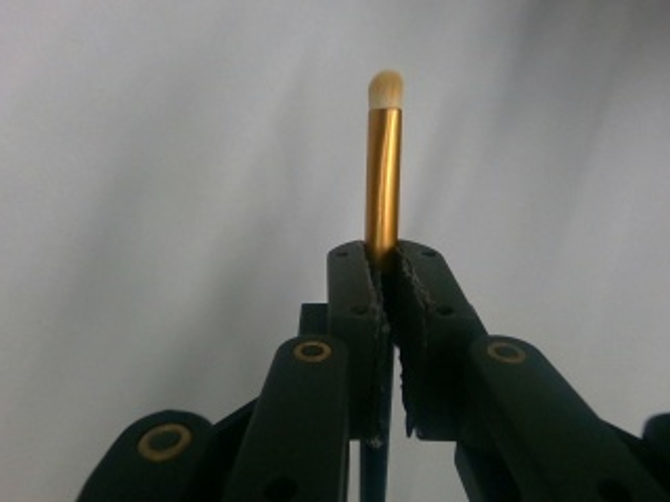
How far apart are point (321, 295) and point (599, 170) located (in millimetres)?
125

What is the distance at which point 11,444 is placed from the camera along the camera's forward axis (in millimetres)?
145

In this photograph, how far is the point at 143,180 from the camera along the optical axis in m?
0.163

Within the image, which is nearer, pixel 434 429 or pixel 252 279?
pixel 434 429

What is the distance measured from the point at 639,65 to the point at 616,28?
0.019 m

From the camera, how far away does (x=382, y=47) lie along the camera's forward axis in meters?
0.182

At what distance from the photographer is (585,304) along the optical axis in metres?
0.174

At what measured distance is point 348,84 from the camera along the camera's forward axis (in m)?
0.178

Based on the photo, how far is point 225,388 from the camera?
0.155 meters

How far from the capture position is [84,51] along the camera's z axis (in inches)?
6.60

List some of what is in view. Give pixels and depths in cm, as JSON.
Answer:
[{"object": "small brush", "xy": [382, 157], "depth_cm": 9.0}]

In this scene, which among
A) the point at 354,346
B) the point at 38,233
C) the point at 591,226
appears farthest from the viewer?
the point at 591,226

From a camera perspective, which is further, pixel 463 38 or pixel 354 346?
pixel 463 38

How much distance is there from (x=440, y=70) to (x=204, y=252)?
0.118 metres

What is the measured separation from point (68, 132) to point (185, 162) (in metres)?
0.042

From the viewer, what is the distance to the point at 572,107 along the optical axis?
186 millimetres

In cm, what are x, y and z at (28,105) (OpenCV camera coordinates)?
(-10.9, -5.2, 16.2)

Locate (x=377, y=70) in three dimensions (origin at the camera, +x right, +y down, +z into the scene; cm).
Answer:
(1.7, -7.2, 18.0)
